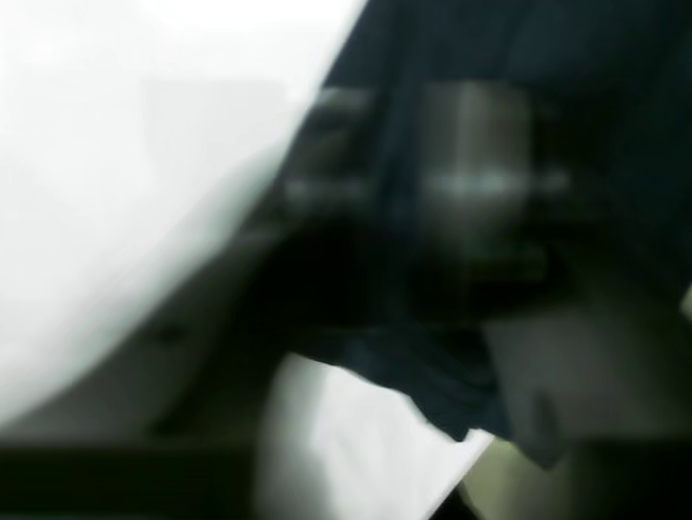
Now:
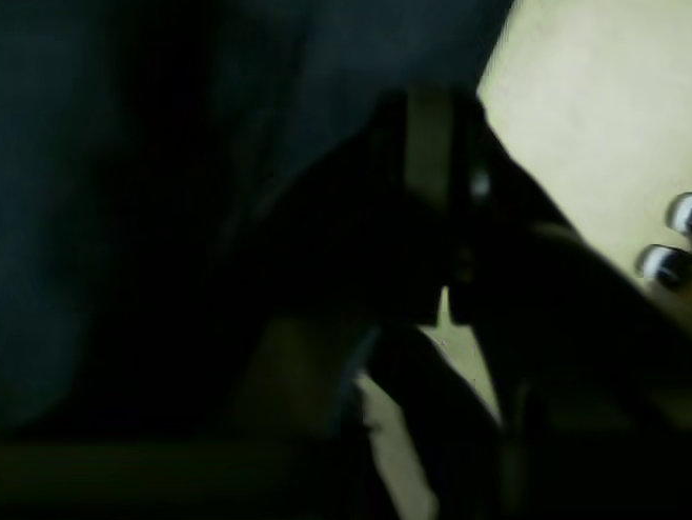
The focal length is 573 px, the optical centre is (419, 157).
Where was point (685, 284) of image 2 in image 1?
out of view
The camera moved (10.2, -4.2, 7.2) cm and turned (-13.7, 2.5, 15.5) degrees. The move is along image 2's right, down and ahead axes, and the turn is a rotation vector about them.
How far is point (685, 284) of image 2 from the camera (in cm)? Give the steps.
Match in image 1: out of view, so can't triangulate
Estimated depth ≈ 136.9 cm
